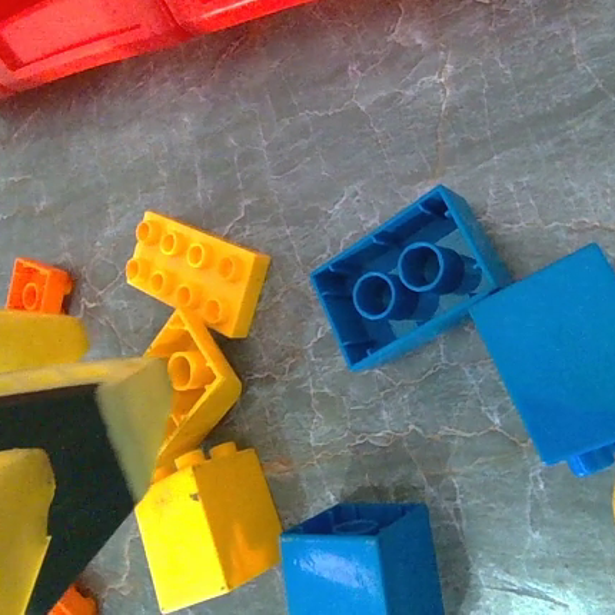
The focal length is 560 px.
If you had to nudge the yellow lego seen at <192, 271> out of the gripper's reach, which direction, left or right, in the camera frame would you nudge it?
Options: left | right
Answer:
left
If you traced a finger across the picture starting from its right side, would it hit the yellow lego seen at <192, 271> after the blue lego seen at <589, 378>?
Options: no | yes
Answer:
yes
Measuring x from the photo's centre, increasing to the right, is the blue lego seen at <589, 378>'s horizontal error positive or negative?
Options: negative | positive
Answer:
positive
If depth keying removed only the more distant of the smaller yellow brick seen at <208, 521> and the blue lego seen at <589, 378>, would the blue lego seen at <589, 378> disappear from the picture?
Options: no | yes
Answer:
no
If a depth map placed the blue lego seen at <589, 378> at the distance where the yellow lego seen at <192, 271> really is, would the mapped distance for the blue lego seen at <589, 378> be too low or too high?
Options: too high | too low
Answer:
too high
